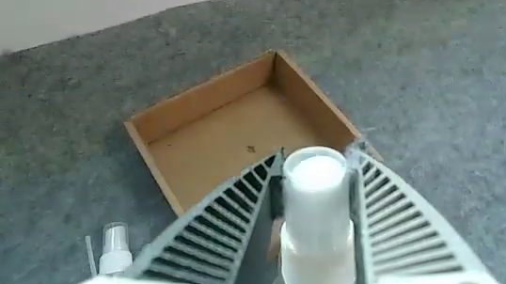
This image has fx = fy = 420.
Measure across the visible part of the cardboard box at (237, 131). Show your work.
Real span: about 15.3 cm
Edge pixels: (151, 171), (321, 93)
Span in the image = sqrt((321 - 151)^2 + (171 - 93)^2) = 187 px
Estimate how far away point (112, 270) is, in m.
0.293
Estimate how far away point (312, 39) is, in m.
0.474
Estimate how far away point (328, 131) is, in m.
0.383
